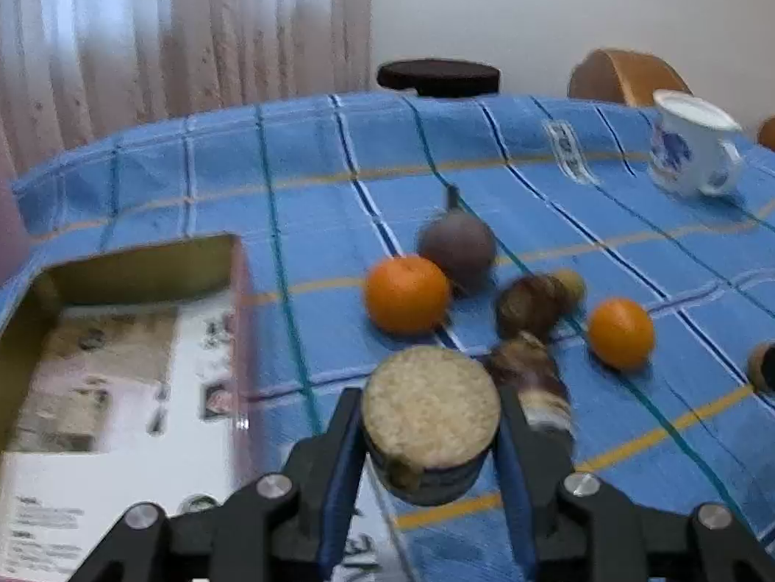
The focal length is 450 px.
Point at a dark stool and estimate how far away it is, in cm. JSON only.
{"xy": [438, 75], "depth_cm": 190.3}
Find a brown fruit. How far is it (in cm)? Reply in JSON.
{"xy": [534, 303], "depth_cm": 23.2}
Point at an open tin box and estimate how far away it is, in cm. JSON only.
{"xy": [96, 373], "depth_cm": 20.0}
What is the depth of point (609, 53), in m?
1.342
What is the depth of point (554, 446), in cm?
9.1
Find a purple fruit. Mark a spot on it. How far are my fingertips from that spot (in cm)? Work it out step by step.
Where the fingertips would meet: pixel (427, 404), depth: about 13.1 cm
Purple fruit: pixel (458, 244), depth: about 25.5 cm
Forward = object depth - fingertip depth = 25.5 - 13.1 = 12.4 cm
Right of the fingertips: about 1.7 cm
Down from the fingertips: about -5.9 cm
Total distance = sqrt(forward^2 + right^2 + down^2) = sqrt(12.4^2 + 1.7^2 + (-5.9)^2) = 13.8 cm
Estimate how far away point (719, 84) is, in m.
2.071
